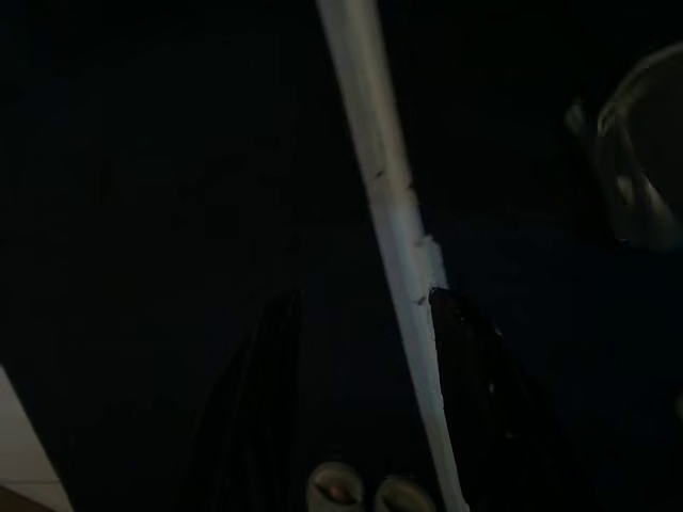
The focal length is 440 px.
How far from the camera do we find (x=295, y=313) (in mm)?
93

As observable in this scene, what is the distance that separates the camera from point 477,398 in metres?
0.08

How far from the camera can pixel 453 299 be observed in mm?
96
